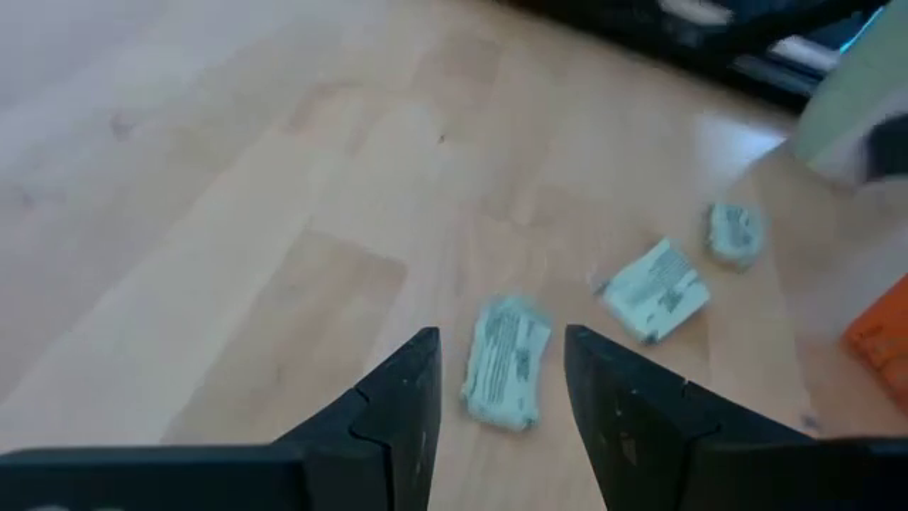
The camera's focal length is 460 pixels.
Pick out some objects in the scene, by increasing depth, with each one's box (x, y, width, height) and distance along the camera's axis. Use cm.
small white packet: [461, 297, 91, 135], 16.9 cm
small white packet: [600, 238, 109, 107], 21.4 cm
small white packet: [707, 203, 58, 68], 25.3 cm
black plastic object: [508, 0, 380, 112], 37.7 cm

